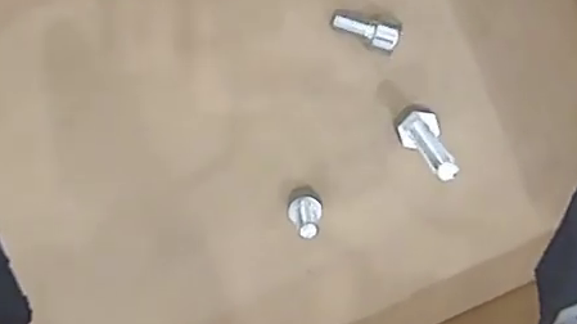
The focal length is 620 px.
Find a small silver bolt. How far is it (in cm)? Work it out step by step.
Location: (419, 130)
Endpoints: (410, 108), (440, 181)
Span in pixels = sqrt((440 - 410)^2 + (181 - 108)^2) = 79 px
True span ≈ 2.9 cm
Depth = focal length * true span / span in pixels = 620 * 2.9 / 79 = 22.8 cm
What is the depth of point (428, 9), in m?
0.206
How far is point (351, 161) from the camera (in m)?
0.225
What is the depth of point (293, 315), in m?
0.248
